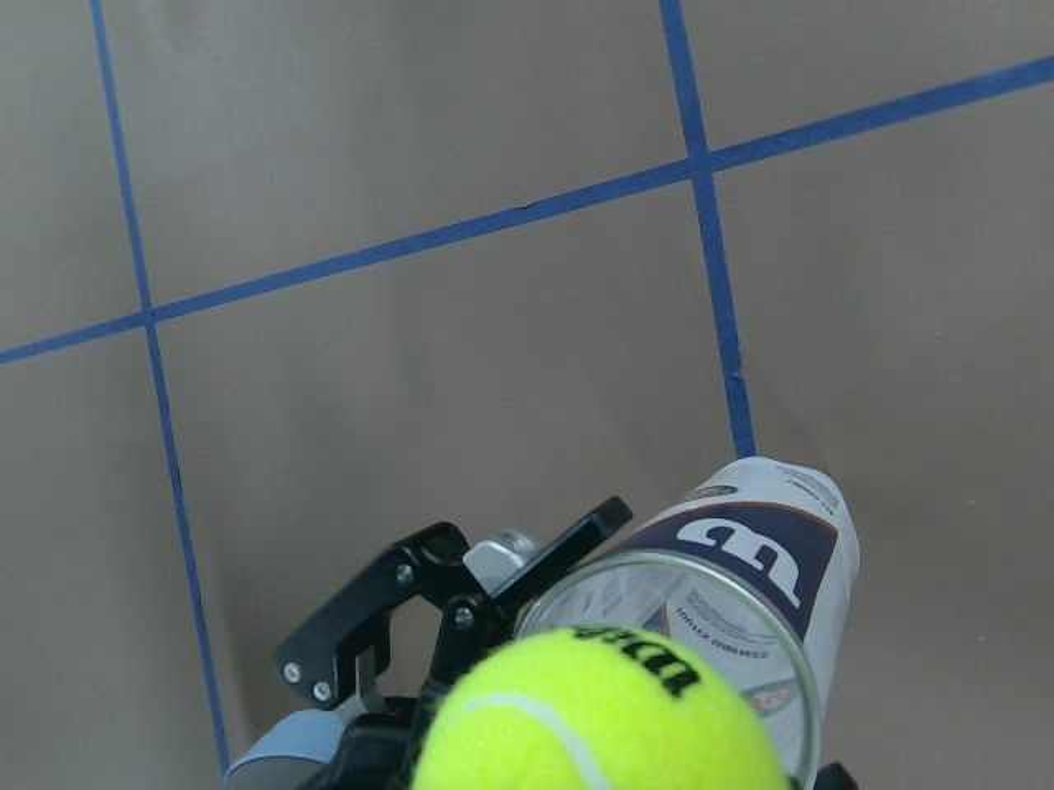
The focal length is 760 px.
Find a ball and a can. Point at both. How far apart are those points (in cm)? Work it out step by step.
Ball: at (572, 708), depth: about 12.0 cm
Can: at (741, 571), depth: about 19.0 cm
Gap in the image plane: about 4.7 cm
Depth gap = 19.0 - 12.0 = 7.0 cm
Total distance = sqrt(gap in the image plane^2 + depth gap^2) = sqrt(4.7^2 + 7.0^2) = 8.4 cm
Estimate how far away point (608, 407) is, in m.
0.402
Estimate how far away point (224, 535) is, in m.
0.532
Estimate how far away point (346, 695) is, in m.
0.214
